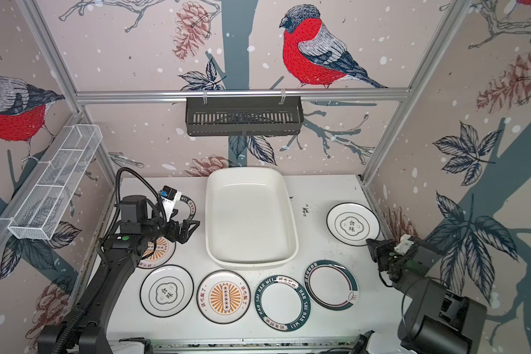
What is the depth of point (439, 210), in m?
0.820
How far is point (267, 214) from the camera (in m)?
1.092
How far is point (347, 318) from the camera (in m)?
0.837
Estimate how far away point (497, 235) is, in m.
0.642
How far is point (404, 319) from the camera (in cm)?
49.8
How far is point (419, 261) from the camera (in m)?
0.694
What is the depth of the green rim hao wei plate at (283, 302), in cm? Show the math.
True span ≈ 17.8 cm
Edge pixels: (283, 274), (283, 331)
Span in pixels = 331 − 274 = 57 px
Focal length ≈ 260 px
Distance = focal length × true span ÷ span in pixels = 260 × 17.8 ÷ 57 = 81.2 cm
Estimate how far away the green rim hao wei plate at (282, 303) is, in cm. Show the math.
True span ≈ 18.1 cm
Edge pixels: (255, 303), (310, 303)
Span in pixels = 310 − 255 = 55 px
Distance = focal length × true span ÷ span in pixels = 260 × 18.1 ÷ 55 = 85.6 cm
